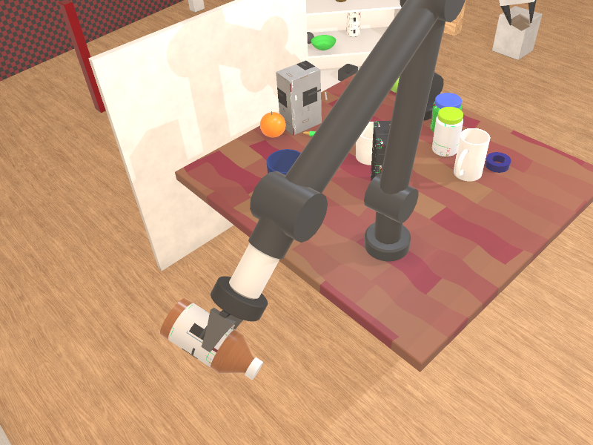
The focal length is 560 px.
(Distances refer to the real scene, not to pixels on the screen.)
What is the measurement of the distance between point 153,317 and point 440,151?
43.27 inches

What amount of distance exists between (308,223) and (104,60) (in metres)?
0.991

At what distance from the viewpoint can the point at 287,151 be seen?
1.308m

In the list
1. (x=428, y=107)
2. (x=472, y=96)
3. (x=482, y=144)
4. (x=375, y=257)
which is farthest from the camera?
(x=472, y=96)

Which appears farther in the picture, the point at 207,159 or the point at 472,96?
the point at 472,96

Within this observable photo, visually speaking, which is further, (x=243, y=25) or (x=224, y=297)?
(x=243, y=25)

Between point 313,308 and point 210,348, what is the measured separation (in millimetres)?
1118

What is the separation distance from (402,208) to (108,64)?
3.009 feet

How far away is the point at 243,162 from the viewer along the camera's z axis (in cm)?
145.8

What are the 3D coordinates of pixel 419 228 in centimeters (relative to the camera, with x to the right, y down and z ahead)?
(27.7, 1.3, 125.2)

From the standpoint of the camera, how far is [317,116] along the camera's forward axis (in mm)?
1548

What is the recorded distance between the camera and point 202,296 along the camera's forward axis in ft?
6.381

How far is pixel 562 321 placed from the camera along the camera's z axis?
1.795 meters

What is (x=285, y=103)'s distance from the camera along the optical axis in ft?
4.887

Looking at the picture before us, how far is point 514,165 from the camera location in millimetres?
1393

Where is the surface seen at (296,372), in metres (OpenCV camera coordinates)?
(-0.001, 0.462, 1.709)

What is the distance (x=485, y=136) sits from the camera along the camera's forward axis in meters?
1.321
